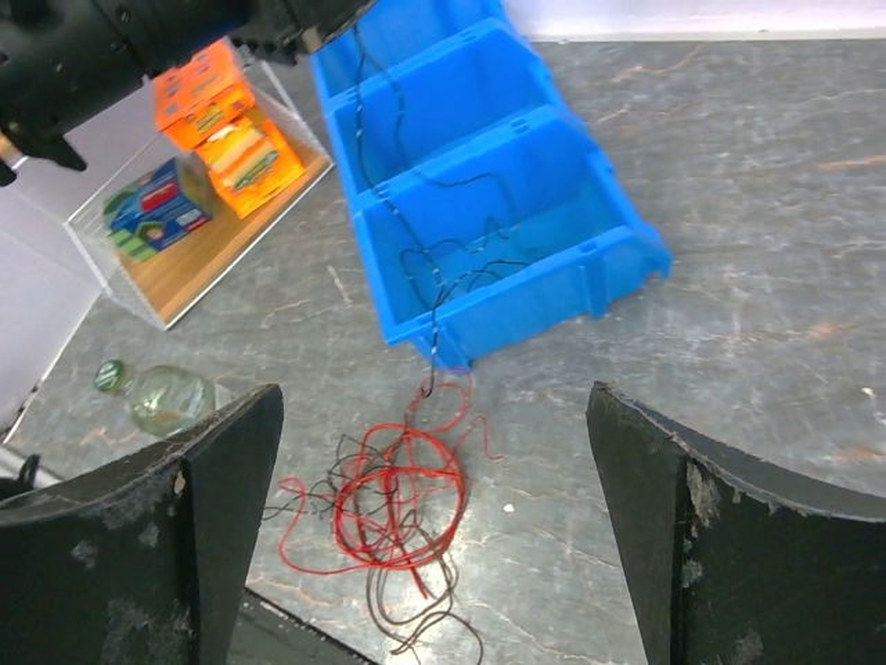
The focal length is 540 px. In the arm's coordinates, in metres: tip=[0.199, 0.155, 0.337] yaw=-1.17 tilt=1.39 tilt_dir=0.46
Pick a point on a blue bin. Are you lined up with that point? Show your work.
Blue bin: at (500, 232)
Going straight down, the gripper lands at: (571, 541)
Error right in the picture ≈ -0.034 m
Error up in the picture ≈ 0.305 m
Picture right, in the arm's axes = (cos(yaw), sin(yaw)) = (cos(-1.17), sin(-1.17)) = (0.390, -0.921)
Picture up, in the arm's axes = (-sin(yaw), cos(yaw)) = (0.921, 0.390)
Move = error right × picture right + error up × picture up = -0.034 × (0.390, -0.921) + 0.305 × (0.921, 0.390) = (0.268, 0.150) m
New position = tip + move = (0.199, 0.155) + (0.268, 0.150) = (0.467, 0.305) m
Distance to move = √(0.268² + 0.150²) = 0.307 m
Lined up (within 0.02 m)? 0.307 ≥ 0.02, so no
